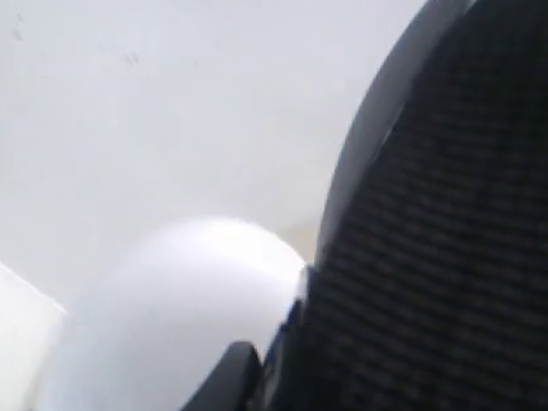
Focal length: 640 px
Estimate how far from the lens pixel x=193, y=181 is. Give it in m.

0.870 metres.

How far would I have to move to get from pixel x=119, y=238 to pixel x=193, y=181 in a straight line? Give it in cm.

19.5 centimetres.

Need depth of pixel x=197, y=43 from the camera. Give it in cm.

70.6 centimetres.

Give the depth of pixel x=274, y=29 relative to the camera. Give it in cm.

67.3 centimetres.

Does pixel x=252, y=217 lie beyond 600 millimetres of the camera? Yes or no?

Yes.

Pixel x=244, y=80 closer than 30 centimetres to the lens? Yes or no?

No.

